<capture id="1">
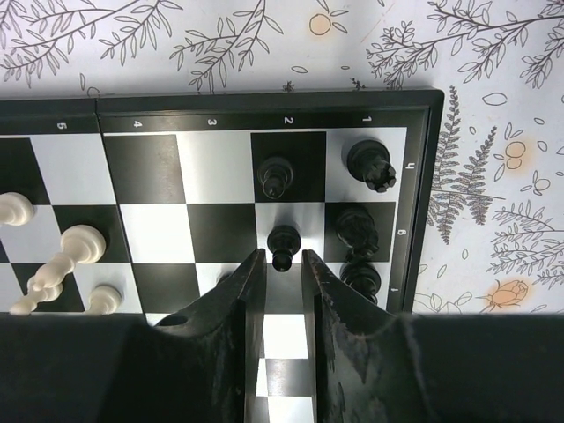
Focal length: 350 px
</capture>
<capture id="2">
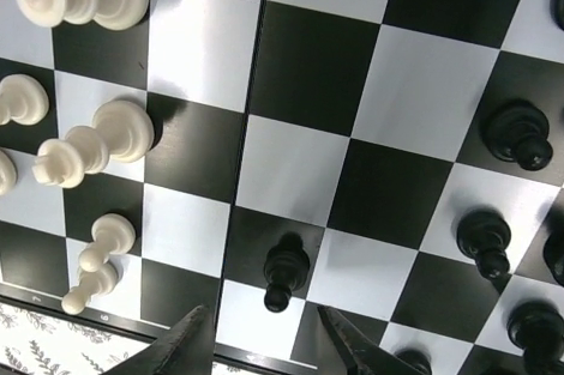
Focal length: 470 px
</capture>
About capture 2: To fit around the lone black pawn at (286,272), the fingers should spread 15 millimeters.
